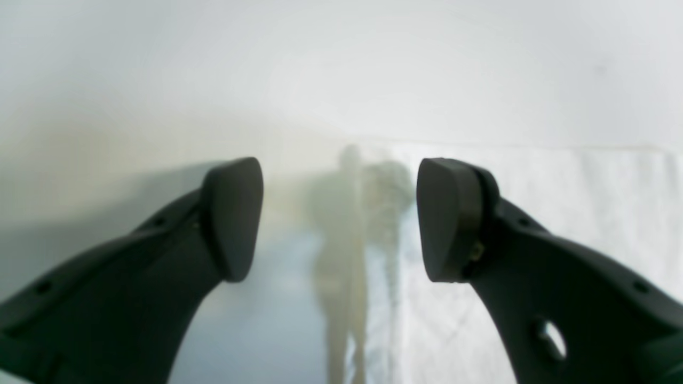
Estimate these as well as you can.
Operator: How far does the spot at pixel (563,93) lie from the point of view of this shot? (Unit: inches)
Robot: 5.4
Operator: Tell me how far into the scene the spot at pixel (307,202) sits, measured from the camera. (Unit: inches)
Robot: 4.7
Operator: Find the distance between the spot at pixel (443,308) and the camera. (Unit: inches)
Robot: 4.6
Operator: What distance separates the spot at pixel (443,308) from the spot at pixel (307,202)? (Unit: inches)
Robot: 2.8
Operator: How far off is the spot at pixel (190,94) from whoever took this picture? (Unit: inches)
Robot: 4.8
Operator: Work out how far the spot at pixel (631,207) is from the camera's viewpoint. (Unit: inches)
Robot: 5.2
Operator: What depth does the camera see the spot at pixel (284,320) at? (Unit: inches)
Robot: 4.4
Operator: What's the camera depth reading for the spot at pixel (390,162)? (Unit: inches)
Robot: 4.9
